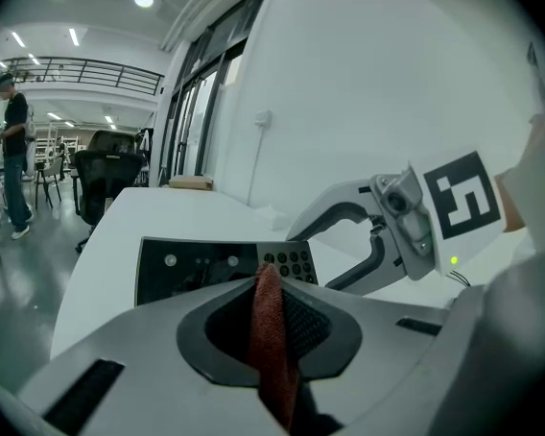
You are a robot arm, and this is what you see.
the point at 304,126 depth from viewpoint ... 57.3 cm
range to the point at 128,201 ... 39.6 cm
closer to camera (the point at 163,234 vs the point at 326,164) ... The point at 163,234
